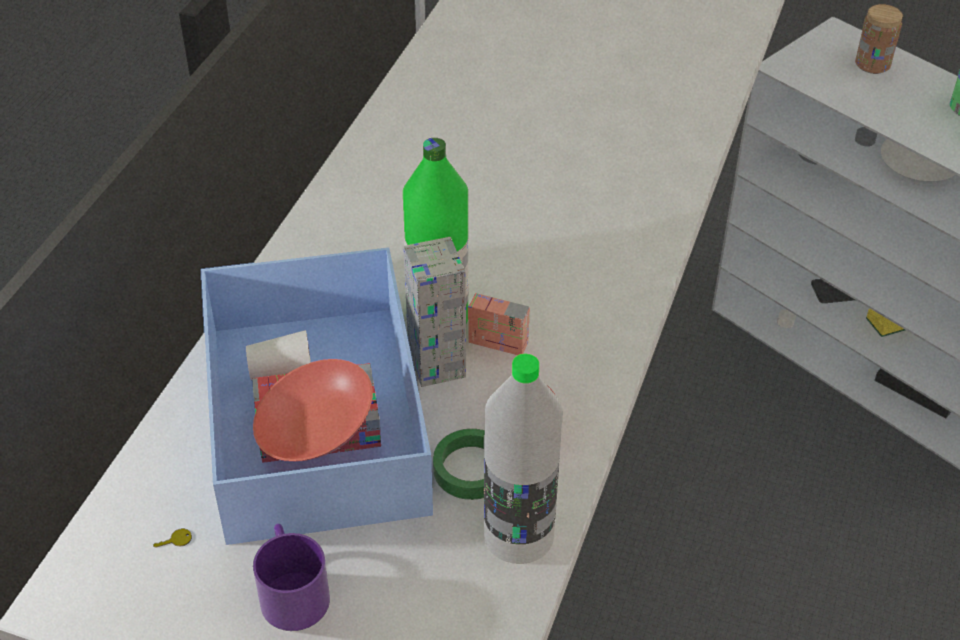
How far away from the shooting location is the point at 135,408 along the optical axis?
2.204 meters

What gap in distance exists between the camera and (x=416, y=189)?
1783 mm

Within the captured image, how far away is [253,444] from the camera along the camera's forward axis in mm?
1800

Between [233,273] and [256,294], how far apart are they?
2.04 inches

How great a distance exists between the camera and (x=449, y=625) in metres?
1.609

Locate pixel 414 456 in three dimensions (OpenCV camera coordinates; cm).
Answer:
(-7.9, 16.4, 163.6)

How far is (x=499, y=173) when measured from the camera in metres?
2.212

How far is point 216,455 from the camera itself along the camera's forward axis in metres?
1.659

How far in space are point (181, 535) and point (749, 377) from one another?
5.644ft

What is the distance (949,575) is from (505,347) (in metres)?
1.294

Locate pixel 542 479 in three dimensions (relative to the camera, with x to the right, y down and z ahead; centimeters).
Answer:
(7.2, 18.3, 156.5)

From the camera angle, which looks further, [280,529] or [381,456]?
[381,456]

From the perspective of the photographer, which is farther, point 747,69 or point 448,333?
point 747,69

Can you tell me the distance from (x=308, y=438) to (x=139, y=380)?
58.5cm

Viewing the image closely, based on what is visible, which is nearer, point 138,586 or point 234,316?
point 138,586

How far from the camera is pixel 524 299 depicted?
6.573 ft

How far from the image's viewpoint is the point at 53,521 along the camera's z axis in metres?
2.041

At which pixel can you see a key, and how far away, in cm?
[177,538], 169.2 cm
